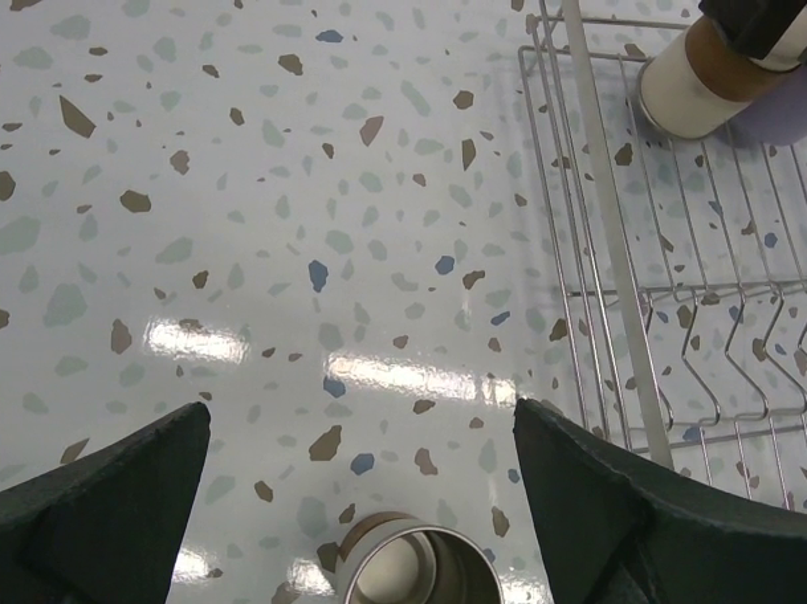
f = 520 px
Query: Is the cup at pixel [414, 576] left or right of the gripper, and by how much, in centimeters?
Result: Approximately 2.2 cm to the right.
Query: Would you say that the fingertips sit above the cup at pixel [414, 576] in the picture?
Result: Yes.
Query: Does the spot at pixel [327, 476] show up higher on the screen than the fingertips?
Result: No.
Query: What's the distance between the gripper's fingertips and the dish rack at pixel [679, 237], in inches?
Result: 14.5 in, roughly.
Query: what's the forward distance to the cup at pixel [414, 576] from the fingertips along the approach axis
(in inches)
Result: Still 0.5 in.
